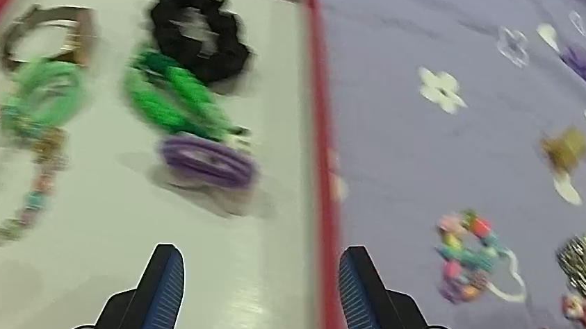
Give an estimate of the overall length of the purple scrunchie at [197, 159]. (Unit: inches)
About 1.9 in
Depth estimate for the purple scrunchie at [197, 159], please. (Unit: inches)
About 8.0 in
